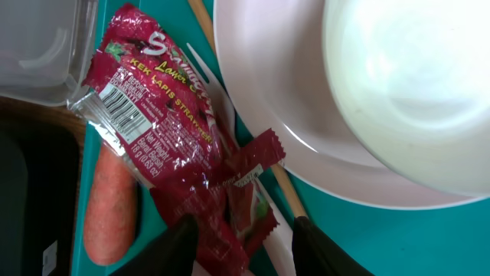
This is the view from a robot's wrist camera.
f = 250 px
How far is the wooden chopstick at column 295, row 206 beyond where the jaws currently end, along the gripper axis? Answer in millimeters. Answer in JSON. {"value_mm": 44}
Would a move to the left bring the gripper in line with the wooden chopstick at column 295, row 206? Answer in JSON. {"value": false}
